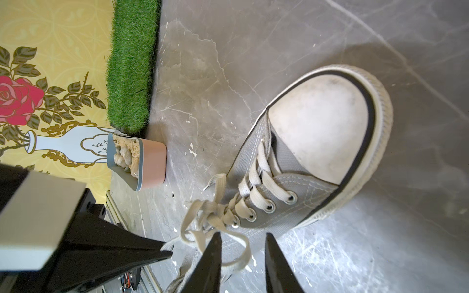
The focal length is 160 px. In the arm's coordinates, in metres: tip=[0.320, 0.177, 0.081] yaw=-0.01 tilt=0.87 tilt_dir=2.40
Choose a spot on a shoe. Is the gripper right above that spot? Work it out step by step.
Shoe: pixel (308, 158)
Spot straight below the gripper: (270, 225)
Error right in the image ≈ 0.029 m
Error up in the image ≈ 0.044 m
Image right, in the arm's axes = (cos(yaw), sin(yaw)) = (cos(-0.01), sin(-0.01)) = (1.000, -0.010)
Image up, in the arm's axes = (-sin(yaw), cos(yaw)) = (0.010, 1.000)
Move = error right × image right + error up × image up = 0.029 × (1.000, -0.010) + 0.044 × (0.010, 1.000) = (0.029, 0.044) m
Target = tip + move = (0.320, 0.177) + (0.029, 0.044) = (0.349, 0.221) m
Distance to move = √(0.029² + 0.044²) = 0.053 m
Lined up (within 0.02 m)? 0.053 ≥ 0.02, so no
